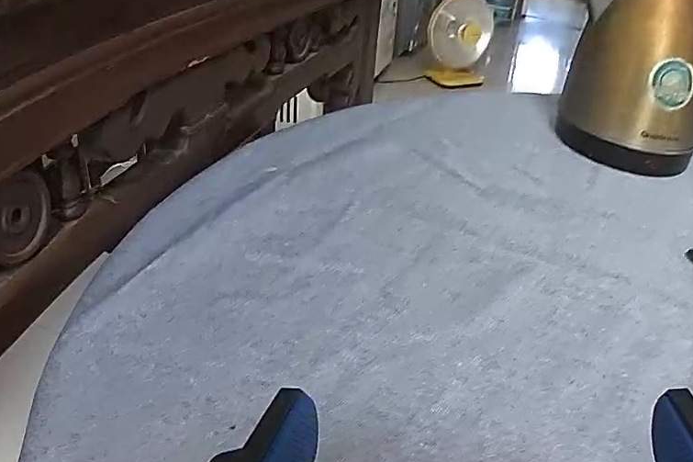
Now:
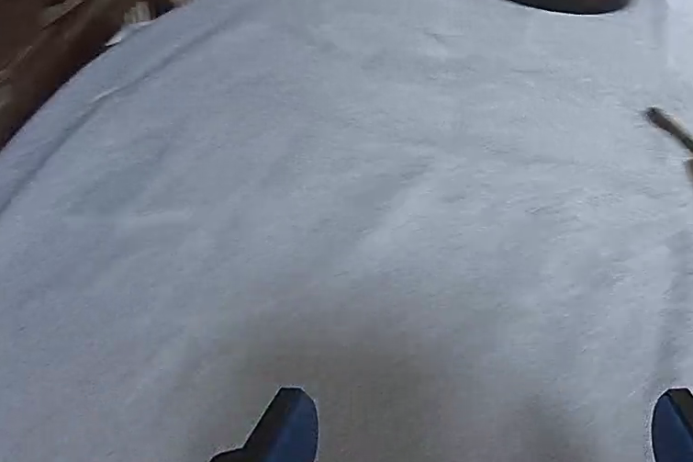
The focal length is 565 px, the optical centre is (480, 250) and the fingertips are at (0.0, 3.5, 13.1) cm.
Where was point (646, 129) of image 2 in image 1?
[686, 264]
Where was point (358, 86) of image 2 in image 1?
[478, 207]
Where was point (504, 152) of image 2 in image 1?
[584, 267]
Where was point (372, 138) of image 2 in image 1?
[490, 244]
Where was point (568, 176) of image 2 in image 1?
[628, 288]
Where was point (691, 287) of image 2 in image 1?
out of view
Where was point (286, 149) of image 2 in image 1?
[427, 241]
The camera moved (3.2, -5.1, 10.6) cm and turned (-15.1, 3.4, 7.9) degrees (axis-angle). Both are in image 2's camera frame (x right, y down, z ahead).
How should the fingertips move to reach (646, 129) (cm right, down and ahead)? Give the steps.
In image 1: (686, 264)
Lens distortion: too large to triangulate
Depth by eye ≈ 31.4 cm
Right of the camera ≈ 9.7 cm
Down from the camera ≈ -7.0 cm
From the fingertips = (right, down, depth) − fingertips = (9.7, -7.0, 31.4) − (0.0, 3.5, 13.1) = (9.7, -10.5, 18.3) cm
Would the fingertips close on that exact spot? no
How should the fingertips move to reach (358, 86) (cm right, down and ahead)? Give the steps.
In image 1: (478, 207)
Lens distortion: too large to triangulate
Depth by eye ≈ 31.8 cm
Right of the camera ≈ -7.2 cm
Down from the camera ≈ -9.7 cm
From the fingertips = (right, down, depth) − fingertips = (-7.2, -9.7, 31.8) − (0.0, 3.5, 13.1) = (-7.2, -13.2, 18.7) cm
Would the fingertips close on that exact spot? no
